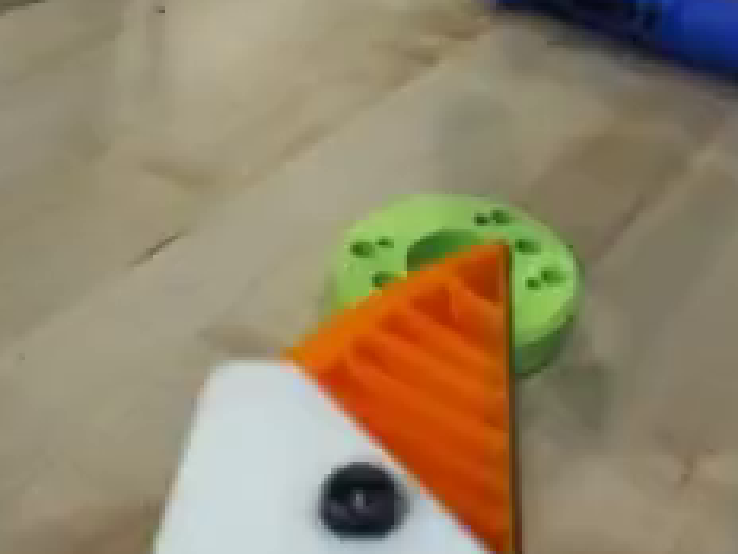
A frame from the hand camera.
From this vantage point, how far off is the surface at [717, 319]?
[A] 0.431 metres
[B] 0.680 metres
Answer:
A
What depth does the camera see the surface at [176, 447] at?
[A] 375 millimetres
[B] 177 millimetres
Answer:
A
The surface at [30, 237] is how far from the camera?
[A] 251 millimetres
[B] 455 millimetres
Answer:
B
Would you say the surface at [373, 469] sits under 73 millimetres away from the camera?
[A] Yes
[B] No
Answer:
B
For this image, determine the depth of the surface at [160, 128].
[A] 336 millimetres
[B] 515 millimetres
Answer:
B
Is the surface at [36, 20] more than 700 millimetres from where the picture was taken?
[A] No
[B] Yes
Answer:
A
